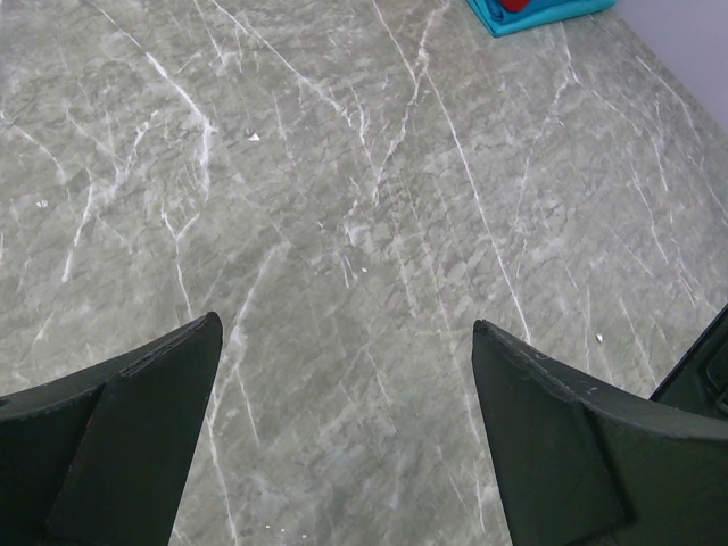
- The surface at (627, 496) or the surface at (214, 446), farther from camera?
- The surface at (214, 446)
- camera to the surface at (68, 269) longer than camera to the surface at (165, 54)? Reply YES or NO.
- NO
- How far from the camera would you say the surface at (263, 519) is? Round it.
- 30 cm
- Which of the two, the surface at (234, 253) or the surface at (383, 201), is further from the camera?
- The surface at (383, 201)
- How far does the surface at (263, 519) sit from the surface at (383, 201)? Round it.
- 28 cm
